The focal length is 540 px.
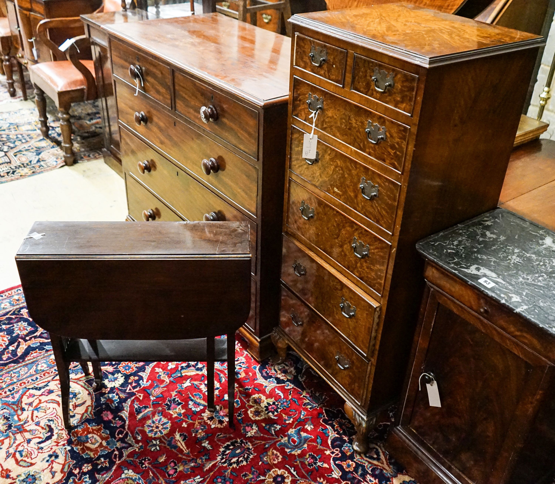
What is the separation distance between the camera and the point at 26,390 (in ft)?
6.97

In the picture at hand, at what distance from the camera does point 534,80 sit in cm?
232

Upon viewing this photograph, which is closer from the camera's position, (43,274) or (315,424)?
(43,274)

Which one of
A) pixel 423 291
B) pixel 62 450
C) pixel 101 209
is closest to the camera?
pixel 423 291

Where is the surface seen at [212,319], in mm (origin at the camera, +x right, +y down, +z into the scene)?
(-209, 250, 1744)

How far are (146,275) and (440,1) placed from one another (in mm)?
1372

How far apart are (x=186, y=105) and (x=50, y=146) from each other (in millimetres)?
2419

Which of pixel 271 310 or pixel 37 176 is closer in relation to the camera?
pixel 271 310

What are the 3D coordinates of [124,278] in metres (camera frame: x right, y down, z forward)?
(-0.47, 0.11, 1.66)

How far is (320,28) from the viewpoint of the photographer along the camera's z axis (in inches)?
58.6

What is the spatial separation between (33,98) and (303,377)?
3.97 metres

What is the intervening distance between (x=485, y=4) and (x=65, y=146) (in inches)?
116

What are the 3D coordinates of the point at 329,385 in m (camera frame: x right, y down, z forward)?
(0.21, 0.57, 2.15)

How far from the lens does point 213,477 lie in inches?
71.3

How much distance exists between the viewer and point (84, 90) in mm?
3539

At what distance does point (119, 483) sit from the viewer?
70.1 inches

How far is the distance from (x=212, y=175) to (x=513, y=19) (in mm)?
1232

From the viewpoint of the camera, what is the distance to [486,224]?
5.43 ft

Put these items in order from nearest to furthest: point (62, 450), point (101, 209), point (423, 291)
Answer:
point (423, 291) → point (62, 450) → point (101, 209)

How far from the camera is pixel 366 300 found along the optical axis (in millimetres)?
1654

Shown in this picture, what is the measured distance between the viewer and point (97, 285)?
167cm

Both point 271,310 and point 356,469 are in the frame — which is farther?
point 271,310

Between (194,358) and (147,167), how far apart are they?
41.8 inches
